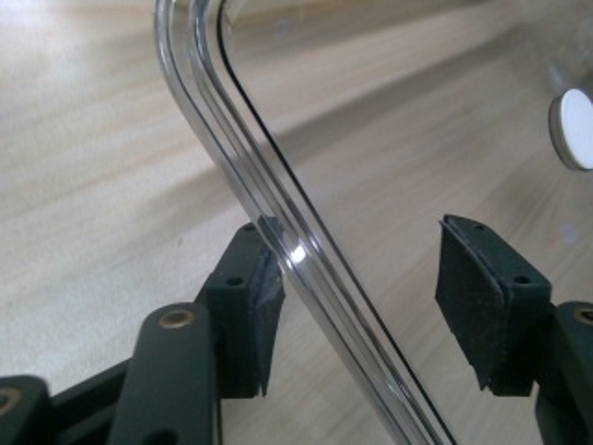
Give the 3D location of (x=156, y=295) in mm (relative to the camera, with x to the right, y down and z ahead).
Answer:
(-42, 22, 125)

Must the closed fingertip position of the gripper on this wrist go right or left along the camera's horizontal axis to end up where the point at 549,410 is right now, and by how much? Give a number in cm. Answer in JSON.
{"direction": "right", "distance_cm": 2.4}

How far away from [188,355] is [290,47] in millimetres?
171

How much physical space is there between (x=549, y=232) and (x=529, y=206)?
0.66 inches

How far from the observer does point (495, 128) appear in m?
0.23

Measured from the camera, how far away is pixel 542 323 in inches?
2.62

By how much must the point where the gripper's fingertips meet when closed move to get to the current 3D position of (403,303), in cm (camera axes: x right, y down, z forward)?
(2.4, 2.4, 4.1)

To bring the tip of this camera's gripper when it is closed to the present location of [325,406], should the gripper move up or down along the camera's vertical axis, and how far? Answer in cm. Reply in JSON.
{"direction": "down", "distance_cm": 5.0}

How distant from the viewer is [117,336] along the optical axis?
0.12 m

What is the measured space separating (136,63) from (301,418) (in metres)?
0.14

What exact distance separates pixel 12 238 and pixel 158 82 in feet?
0.25

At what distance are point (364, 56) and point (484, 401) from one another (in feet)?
0.57

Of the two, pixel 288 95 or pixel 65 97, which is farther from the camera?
pixel 288 95

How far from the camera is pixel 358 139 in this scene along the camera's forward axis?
0.599ft

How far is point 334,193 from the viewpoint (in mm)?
164

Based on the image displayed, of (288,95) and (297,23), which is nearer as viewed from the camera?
(288,95)

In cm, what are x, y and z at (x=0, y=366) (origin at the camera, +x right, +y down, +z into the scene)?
(-7.4, 3.6, 10.5)

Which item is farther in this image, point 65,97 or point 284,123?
point 284,123

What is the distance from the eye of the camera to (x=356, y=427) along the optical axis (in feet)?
0.41

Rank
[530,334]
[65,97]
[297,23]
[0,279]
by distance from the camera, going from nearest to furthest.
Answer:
[530,334]
[0,279]
[65,97]
[297,23]

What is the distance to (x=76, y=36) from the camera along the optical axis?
6.15 inches

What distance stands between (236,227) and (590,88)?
313mm

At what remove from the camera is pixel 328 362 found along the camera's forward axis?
13.2cm

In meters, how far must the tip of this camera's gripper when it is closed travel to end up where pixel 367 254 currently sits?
0.05

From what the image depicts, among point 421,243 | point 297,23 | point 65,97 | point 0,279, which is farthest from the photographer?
point 297,23

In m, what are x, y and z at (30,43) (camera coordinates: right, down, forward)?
(-0.094, -0.063, 0.148)

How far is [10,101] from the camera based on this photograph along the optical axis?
0.14 metres
